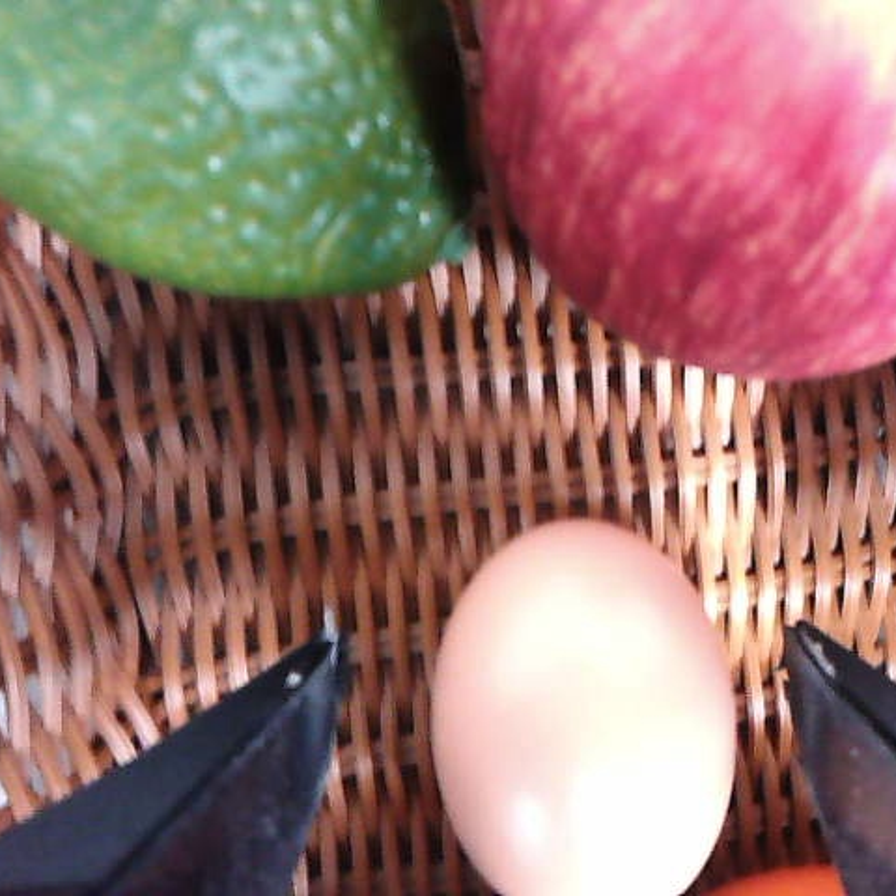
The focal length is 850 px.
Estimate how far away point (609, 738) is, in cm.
10.7
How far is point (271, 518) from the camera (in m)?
0.137
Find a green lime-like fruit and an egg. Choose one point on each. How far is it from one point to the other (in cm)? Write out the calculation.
Green lime-like fruit: pixel (228, 148), depth ≈ 8.6 cm
Egg: pixel (585, 714), depth ≈ 10.7 cm
Gap across the image ≈ 7.3 cm
Depth gap = 10.7 - 8.6 = 2.1 cm
Straight-line distance = √(gap across the image² + depth gap²) = √(7.3² + 2.1²) = 7.6 cm
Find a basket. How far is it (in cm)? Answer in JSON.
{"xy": [196, 476], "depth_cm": 13.5}
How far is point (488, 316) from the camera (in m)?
0.135
